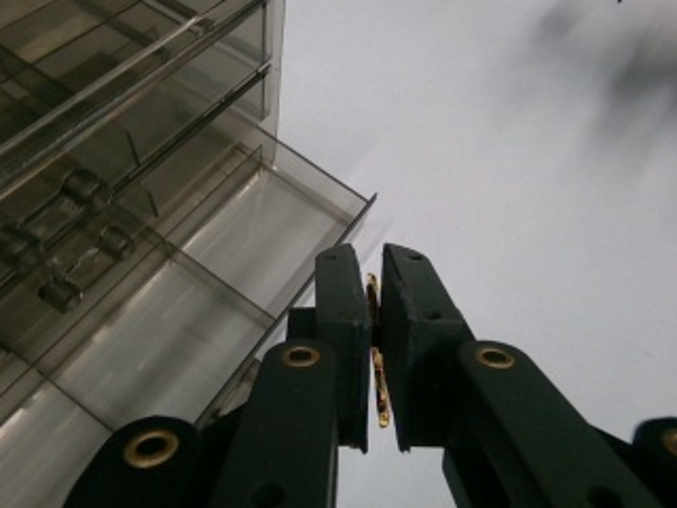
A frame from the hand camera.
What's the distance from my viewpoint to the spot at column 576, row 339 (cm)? 24.2 cm
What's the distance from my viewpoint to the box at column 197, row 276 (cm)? 22.2 cm
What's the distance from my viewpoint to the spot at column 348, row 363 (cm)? 8.2 cm
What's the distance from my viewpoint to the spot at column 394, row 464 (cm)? 19.9 cm
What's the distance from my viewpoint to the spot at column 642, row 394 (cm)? 23.3 cm
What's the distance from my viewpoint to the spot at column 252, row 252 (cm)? 23.3 cm
